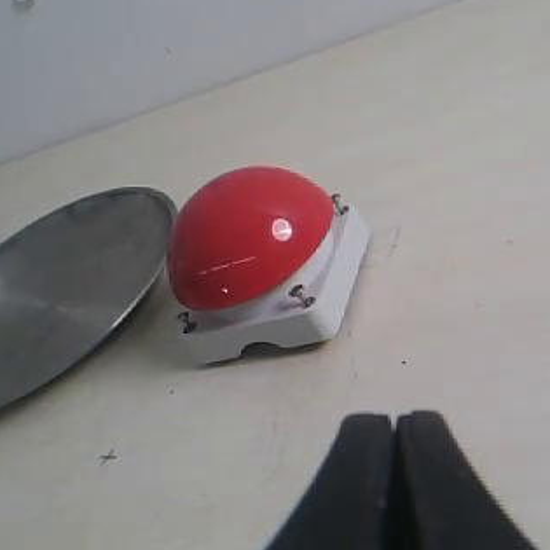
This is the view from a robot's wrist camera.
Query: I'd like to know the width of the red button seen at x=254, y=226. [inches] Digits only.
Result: 3
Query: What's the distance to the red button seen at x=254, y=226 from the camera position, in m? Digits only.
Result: 0.41
